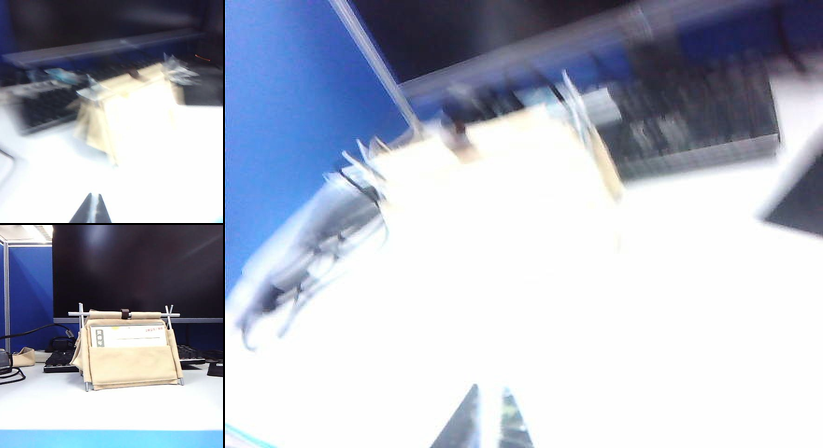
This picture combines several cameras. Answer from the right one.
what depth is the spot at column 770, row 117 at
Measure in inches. 15.4 inches
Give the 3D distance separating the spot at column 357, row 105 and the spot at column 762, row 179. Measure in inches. 26.2 inches
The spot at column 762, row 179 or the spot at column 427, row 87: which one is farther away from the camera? the spot at column 427, row 87
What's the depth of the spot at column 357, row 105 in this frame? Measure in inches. 30.2 inches
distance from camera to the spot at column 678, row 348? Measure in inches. 11.7 inches
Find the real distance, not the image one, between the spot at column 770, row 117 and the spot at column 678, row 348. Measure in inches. 9.4 inches
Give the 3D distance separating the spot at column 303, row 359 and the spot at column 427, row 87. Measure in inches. 14.2 inches
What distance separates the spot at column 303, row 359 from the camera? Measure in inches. 18.0 inches
